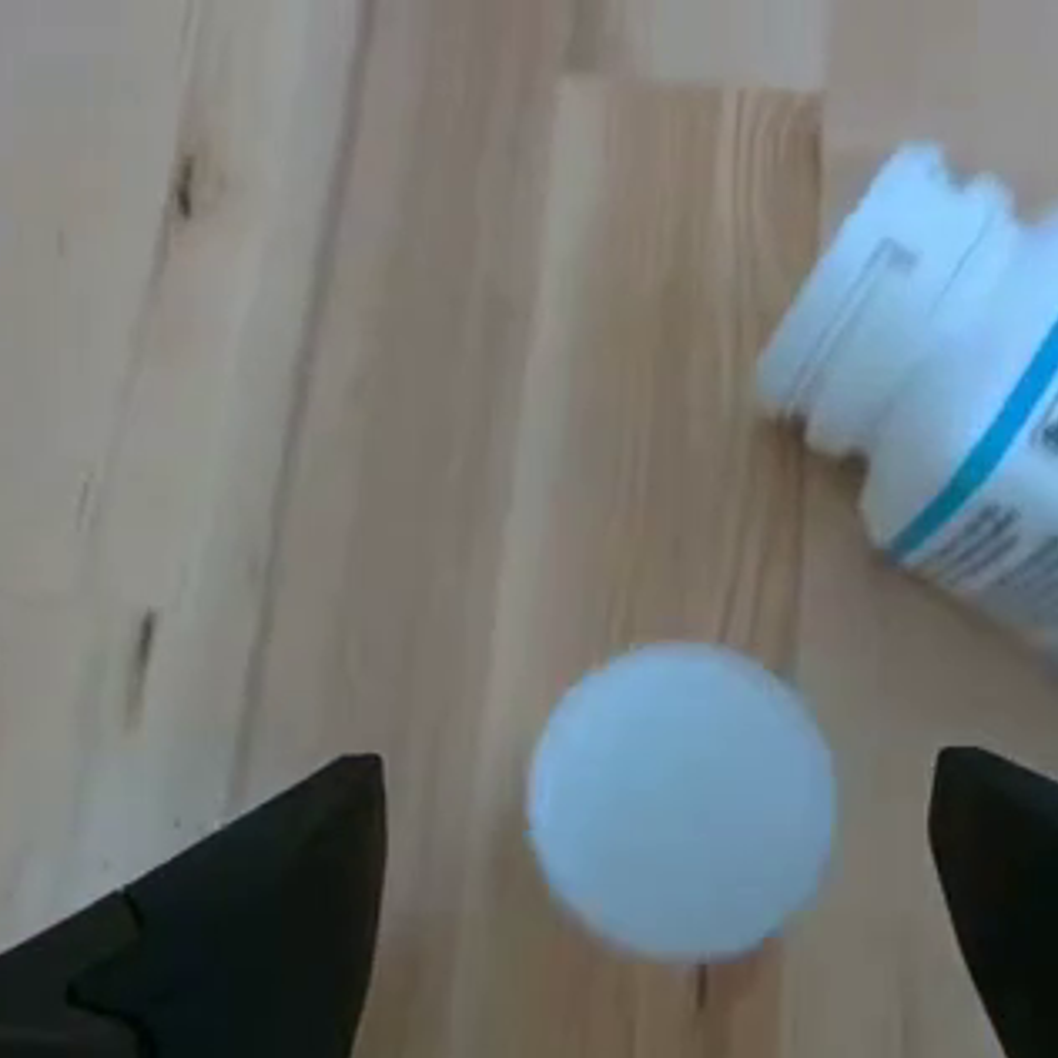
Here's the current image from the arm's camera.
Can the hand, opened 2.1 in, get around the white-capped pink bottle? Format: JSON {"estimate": true}
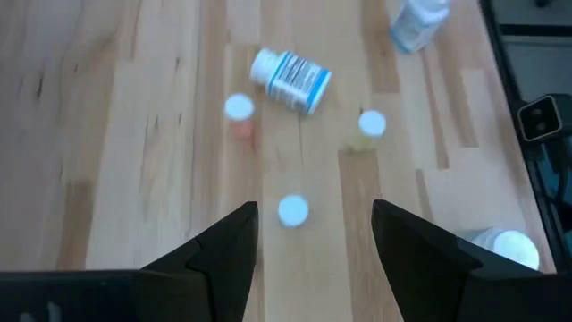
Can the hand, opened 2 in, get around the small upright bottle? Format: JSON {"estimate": true}
